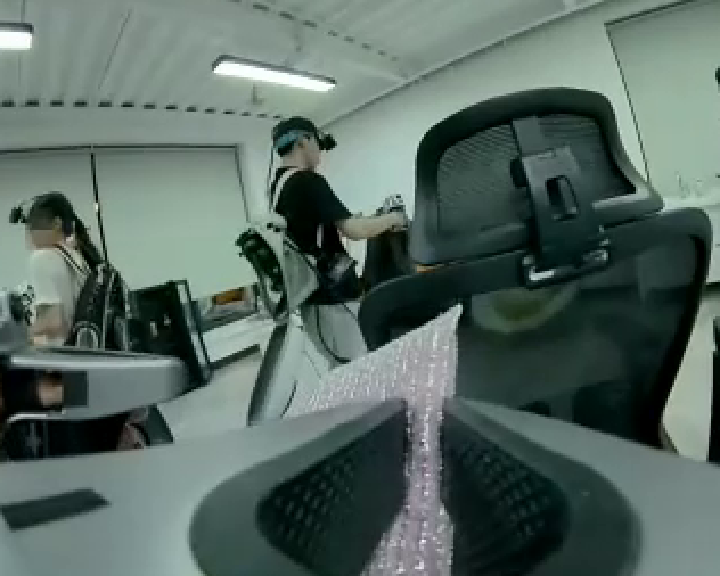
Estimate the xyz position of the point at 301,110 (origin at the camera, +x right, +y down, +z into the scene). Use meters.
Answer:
(-0.865, -2.378, 4.329)

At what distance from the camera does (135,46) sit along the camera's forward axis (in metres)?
2.174

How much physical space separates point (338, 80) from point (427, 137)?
3845mm

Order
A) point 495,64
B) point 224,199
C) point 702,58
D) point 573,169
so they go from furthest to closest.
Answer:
point 224,199 → point 495,64 → point 702,58 → point 573,169

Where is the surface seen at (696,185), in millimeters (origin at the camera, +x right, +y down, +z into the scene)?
(2914, -815, 2018)

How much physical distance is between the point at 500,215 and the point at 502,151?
8.0 centimetres

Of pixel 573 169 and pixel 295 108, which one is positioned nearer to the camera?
pixel 573 169

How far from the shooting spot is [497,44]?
9.058 ft

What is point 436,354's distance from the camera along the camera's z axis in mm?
123

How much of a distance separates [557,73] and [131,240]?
181.93 inches

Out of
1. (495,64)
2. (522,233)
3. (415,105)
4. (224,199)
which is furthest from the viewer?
(224,199)

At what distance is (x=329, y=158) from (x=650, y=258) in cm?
468.2

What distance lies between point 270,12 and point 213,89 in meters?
1.391

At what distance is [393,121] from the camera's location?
12.534ft

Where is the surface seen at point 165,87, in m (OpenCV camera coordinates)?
(-2.029, -1.889, 2.948)

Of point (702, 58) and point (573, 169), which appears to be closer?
point (573, 169)

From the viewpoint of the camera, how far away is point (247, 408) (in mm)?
2629

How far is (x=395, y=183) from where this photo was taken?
4021mm

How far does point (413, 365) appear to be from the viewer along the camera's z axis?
0.124 metres

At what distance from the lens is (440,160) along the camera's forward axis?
16.14 inches

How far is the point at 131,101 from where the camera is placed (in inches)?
118.87

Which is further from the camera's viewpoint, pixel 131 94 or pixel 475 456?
pixel 131 94

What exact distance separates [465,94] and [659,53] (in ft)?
6.550
